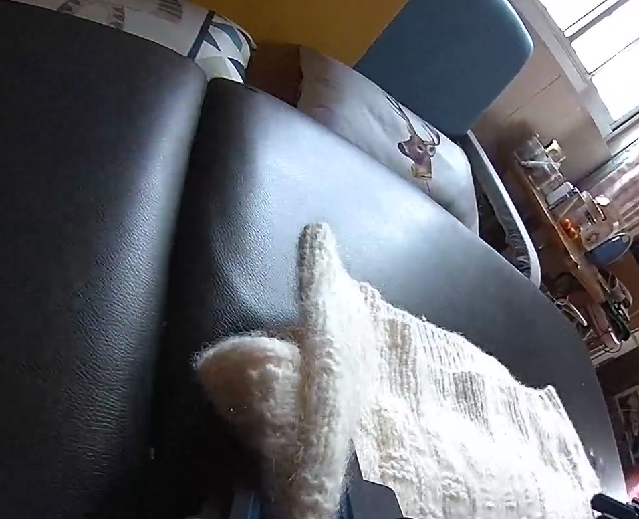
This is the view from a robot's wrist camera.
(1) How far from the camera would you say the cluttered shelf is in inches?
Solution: approx. 57.3 inches
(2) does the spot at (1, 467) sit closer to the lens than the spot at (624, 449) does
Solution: yes
